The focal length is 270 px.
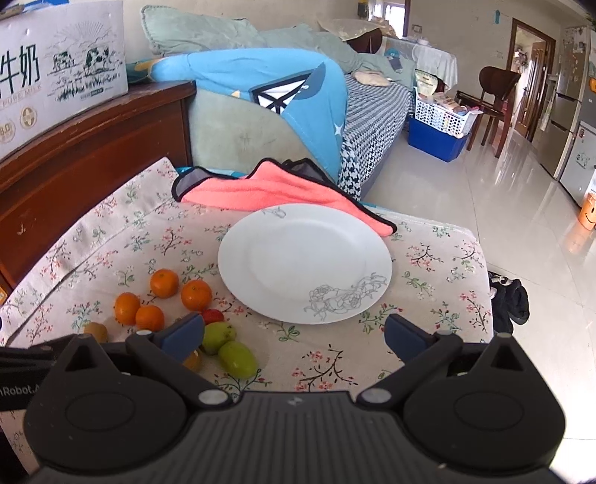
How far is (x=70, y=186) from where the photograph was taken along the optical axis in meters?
0.30

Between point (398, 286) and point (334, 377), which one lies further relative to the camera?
point (398, 286)

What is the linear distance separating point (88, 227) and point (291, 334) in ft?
1.09

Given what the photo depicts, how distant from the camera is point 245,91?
42.0 cm

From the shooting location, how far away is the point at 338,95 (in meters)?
0.39

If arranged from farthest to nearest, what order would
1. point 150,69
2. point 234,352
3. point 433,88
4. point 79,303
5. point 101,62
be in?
point 433,88, point 150,69, point 101,62, point 79,303, point 234,352

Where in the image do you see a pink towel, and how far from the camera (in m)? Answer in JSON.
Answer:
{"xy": [268, 192], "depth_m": 0.415}

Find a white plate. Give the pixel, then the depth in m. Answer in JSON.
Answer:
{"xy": [306, 261], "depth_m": 0.332}

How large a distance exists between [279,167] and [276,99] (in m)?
0.12

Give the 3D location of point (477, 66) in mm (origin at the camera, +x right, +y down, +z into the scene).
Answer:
(2781, -2783, 2787)

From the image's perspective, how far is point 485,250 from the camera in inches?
35.51

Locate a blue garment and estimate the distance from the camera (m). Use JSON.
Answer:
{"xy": [261, 82], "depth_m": 0.401}

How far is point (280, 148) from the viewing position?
0.47 meters

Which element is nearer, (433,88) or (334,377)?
(334,377)

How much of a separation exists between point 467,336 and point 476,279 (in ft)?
0.34

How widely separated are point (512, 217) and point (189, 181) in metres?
1.50

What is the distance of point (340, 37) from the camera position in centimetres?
143.9

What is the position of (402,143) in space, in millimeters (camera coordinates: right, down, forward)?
(733, -722, 1672)

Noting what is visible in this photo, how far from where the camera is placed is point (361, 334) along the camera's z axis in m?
0.26

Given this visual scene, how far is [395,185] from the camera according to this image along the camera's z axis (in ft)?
4.00
